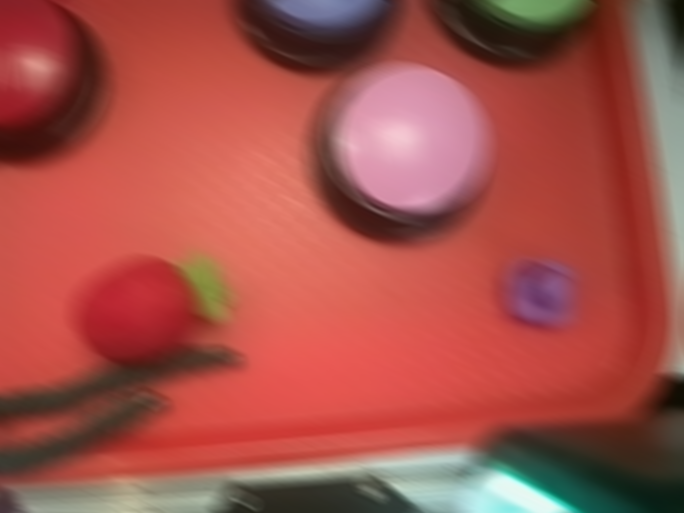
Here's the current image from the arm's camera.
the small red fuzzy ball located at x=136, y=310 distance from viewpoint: 244 mm
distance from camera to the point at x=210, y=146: 301 mm
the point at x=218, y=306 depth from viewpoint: 275 mm
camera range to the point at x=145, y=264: 257 mm
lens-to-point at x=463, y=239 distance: 313 mm
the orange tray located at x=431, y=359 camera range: 300 mm
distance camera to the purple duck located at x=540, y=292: 295 mm
